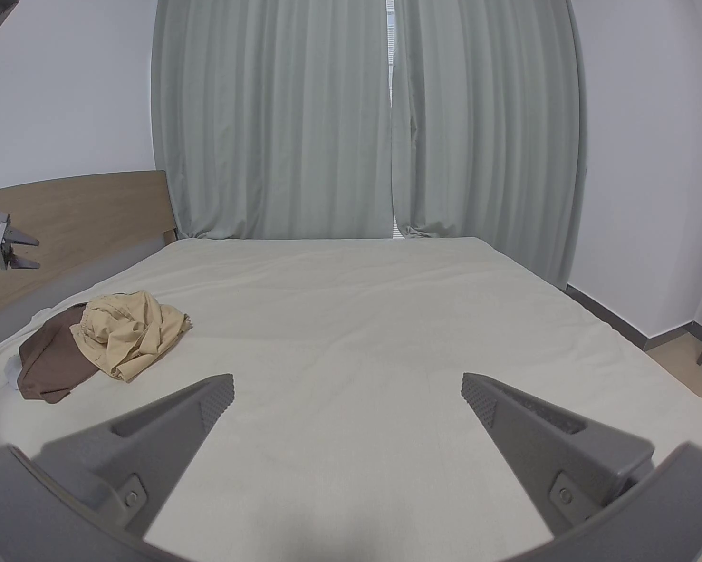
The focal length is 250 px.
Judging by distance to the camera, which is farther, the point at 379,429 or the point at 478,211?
the point at 478,211

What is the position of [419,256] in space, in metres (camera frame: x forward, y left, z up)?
(1.134, -0.325, 0.112)

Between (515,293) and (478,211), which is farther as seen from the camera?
(478,211)

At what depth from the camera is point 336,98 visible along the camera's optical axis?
1.130 metres

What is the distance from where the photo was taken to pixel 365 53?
39.91 inches

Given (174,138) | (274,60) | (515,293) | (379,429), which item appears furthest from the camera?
(174,138)

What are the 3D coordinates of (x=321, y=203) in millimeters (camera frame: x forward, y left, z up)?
(1394, 176, 451)

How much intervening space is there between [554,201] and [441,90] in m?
1.012

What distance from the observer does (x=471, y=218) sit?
142.5 centimetres

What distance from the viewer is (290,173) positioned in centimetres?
132.1

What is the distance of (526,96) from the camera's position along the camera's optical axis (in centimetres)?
102.9

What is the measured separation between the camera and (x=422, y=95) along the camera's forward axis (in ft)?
3.555

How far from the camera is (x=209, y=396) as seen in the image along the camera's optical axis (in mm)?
81

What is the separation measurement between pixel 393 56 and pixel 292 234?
1205 millimetres

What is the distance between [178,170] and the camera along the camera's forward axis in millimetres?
1276

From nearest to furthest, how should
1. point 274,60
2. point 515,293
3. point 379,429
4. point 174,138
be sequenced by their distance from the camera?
point 379,429
point 515,293
point 274,60
point 174,138

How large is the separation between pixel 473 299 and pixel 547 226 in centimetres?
116.9

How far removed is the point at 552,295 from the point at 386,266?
65.3cm

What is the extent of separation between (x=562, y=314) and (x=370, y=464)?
0.711 metres

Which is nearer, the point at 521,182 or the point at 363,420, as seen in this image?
the point at 363,420

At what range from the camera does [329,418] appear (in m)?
0.384

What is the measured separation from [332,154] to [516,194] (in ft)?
3.757

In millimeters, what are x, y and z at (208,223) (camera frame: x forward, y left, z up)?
(1410, 912, 354)
